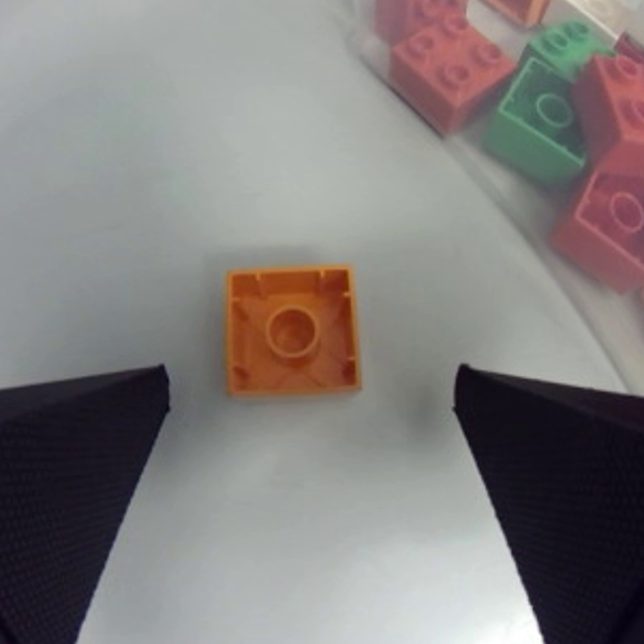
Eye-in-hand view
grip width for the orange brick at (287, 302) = 3.2 centimeters.
